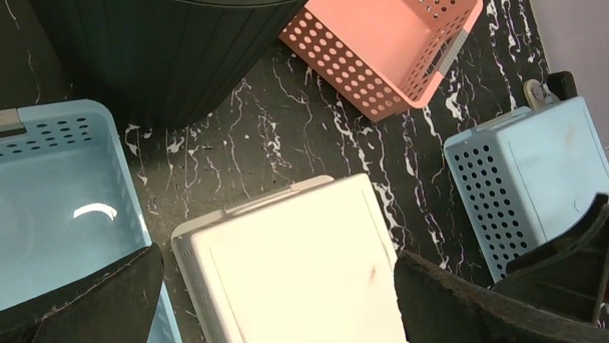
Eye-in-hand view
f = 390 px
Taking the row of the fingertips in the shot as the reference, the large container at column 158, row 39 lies above it.
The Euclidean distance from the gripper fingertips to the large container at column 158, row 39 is 5.8 in.
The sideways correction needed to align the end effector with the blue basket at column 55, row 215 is 8.3 in left.
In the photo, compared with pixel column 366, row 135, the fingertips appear lower.
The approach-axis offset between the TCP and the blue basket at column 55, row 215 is 5.8 in.
